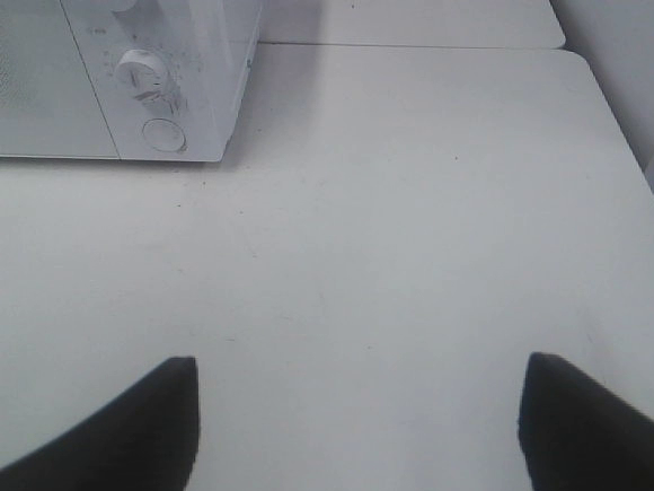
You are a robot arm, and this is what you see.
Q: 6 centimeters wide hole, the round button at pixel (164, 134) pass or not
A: yes
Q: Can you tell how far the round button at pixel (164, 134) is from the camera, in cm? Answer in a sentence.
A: Seen from the camera, the round button at pixel (164, 134) lies at a depth of 49 centimeters.
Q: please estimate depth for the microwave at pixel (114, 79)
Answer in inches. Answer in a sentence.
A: The microwave at pixel (114, 79) is at a depth of 18 inches.
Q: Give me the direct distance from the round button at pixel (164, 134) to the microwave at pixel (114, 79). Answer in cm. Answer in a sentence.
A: The distance from the round button at pixel (164, 134) to the microwave at pixel (114, 79) is 6 centimeters.
